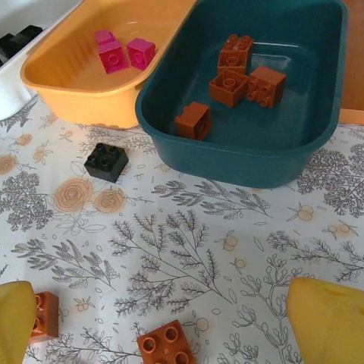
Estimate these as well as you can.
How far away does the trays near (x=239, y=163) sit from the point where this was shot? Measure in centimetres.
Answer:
Approx. 23.1 cm
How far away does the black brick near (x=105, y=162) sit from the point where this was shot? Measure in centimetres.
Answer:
Approx. 29.2 cm
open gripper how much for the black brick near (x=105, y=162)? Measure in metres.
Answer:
Approx. 0.035 m
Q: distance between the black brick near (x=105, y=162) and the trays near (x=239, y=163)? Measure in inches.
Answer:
Approx. 5.1 in
